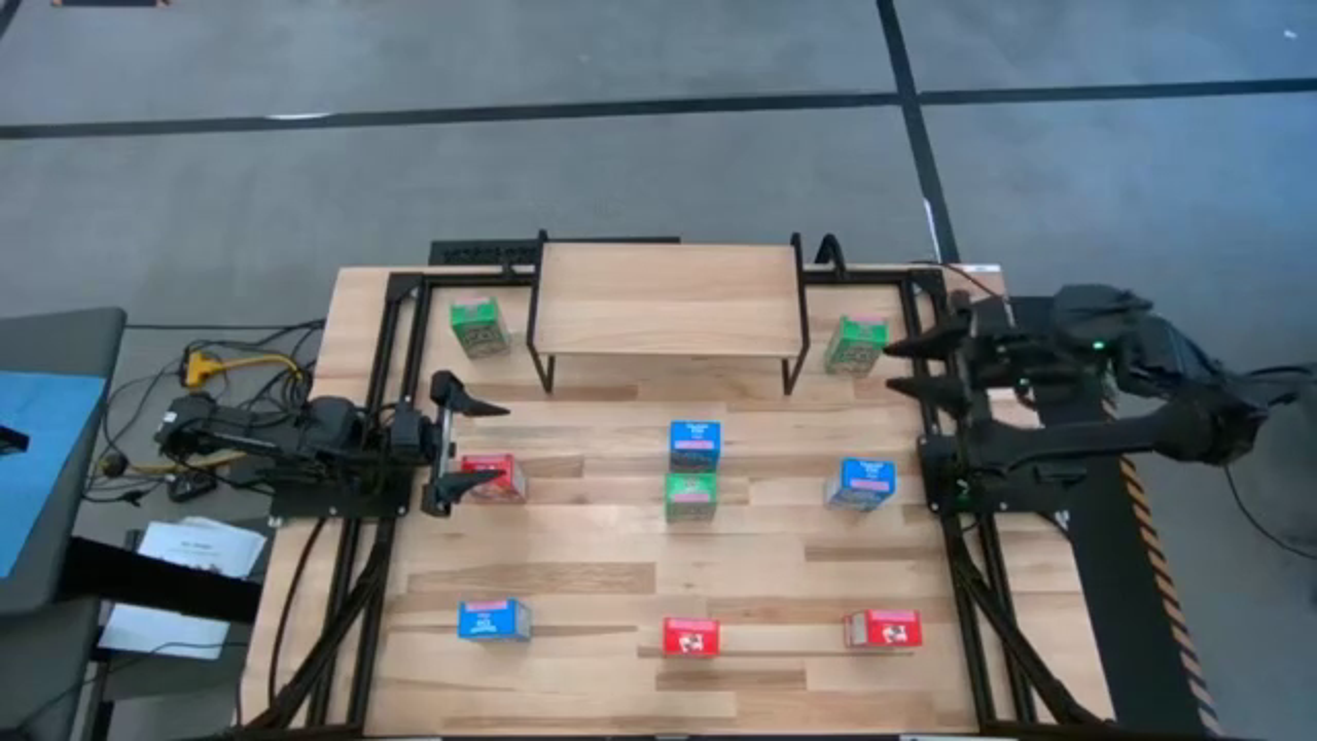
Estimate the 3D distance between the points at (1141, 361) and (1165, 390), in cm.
3.8
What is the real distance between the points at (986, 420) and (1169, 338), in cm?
20.5
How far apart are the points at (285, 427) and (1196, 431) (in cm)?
114.2
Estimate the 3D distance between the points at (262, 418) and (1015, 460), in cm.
100.8
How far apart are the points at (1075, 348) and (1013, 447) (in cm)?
31.7
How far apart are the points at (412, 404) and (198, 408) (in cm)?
32.1
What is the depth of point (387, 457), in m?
0.818
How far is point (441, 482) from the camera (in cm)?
79.6
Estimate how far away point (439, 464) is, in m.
0.833
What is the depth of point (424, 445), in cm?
82.0
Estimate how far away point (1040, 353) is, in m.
0.663
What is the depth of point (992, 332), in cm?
63.1
